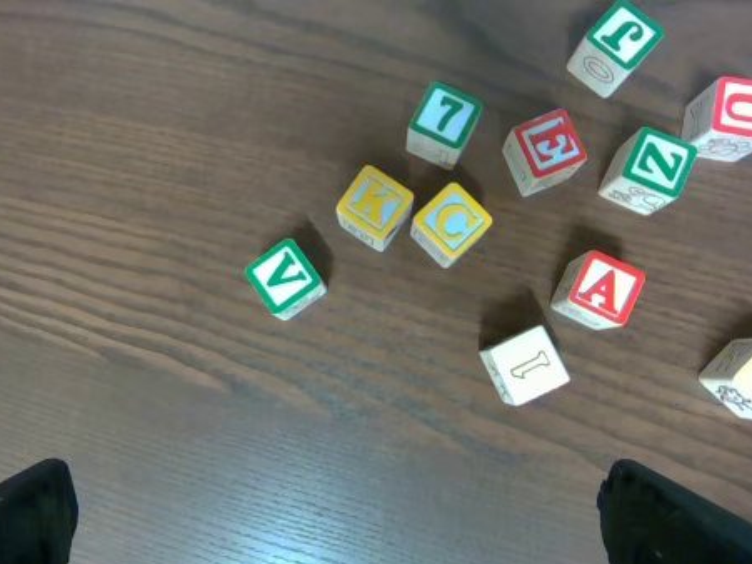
If someone behind the camera can't find the wooden cube @ 546,152, should I say check to the left or right of the yellow cube @ 374,206?
Answer: right
Knock the wooden cube @ 546,152 into the yellow cube @ 374,206: which way does the yellow cube @ 374,206 go on camera, left or right?
Answer: left
